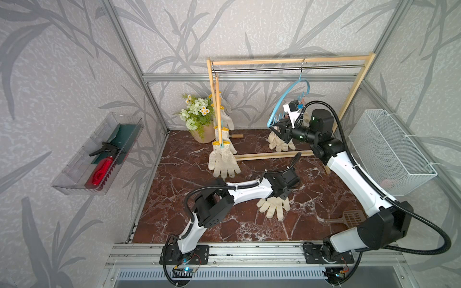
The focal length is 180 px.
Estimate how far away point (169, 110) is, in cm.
115.0
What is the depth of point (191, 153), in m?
1.10
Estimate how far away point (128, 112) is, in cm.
88.1
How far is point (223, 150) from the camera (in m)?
0.74
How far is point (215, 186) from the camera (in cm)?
52.4
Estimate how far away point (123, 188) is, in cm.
85.0
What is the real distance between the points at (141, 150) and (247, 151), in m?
0.61
